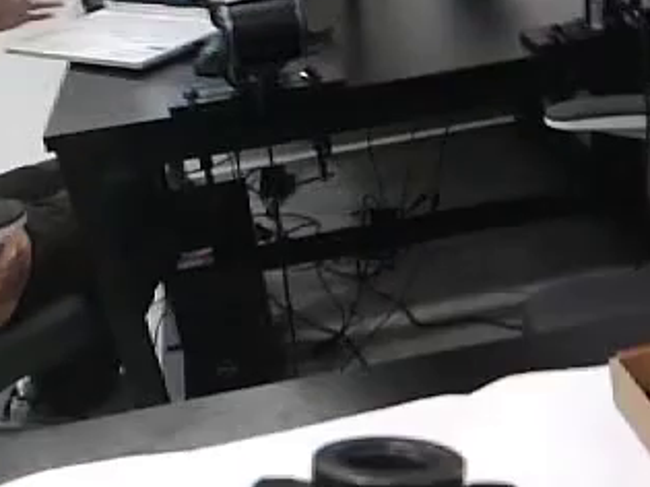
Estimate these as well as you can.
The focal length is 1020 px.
How far does the camera sit from the point at [642, 248]? Don't use digits. -> Eight feet.
How far does the camera sit from the point at [360, 126]? Don't use digits. -> Five feet.
